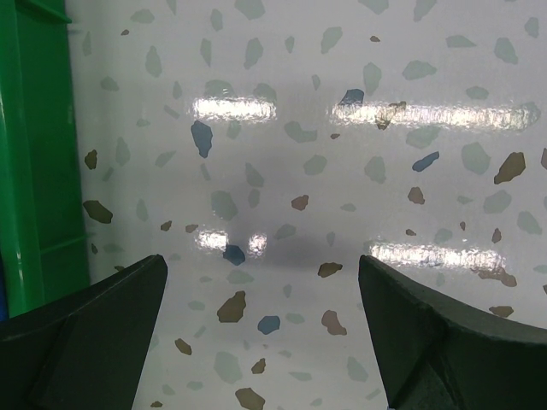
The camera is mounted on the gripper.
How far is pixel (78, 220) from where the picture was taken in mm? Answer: 209 mm
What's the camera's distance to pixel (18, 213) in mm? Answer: 151 mm
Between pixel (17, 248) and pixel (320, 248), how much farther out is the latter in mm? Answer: 49 mm
